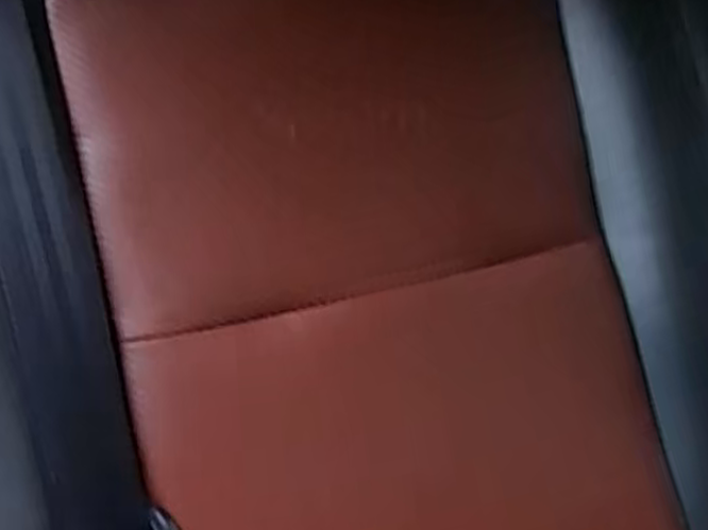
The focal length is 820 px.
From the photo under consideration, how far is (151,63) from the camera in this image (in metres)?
0.464

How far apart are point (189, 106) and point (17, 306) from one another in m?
0.158

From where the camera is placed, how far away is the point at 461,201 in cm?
56.1

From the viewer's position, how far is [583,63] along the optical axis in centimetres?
54.1

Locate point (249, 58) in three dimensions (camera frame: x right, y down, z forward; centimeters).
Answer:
(-6.1, -12.0, 47.7)

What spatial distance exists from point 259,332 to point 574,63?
27.2cm

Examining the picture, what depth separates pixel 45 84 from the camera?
1.455 feet

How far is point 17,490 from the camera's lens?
38.5 centimetres

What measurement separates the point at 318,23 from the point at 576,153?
0.194 metres

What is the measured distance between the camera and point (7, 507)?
37.9 centimetres

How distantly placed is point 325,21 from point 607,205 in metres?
0.221

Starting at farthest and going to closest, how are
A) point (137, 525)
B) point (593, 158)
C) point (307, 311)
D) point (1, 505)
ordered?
point (593, 158)
point (307, 311)
point (137, 525)
point (1, 505)

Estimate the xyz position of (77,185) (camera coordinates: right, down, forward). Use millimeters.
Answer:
(-153, -44, 448)

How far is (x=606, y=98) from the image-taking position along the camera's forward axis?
21.47 inches

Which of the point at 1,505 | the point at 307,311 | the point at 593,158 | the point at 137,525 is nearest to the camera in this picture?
the point at 1,505

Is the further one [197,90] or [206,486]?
[197,90]

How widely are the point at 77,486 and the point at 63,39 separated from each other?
0.785ft

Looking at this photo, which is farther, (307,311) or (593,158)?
(593,158)

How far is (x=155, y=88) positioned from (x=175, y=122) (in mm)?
27

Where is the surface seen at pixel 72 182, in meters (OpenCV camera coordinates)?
(-0.156, -0.046, 0.448)

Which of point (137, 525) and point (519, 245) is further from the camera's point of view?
point (519, 245)

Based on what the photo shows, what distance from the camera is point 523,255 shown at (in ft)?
1.769

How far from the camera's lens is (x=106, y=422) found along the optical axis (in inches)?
16.78
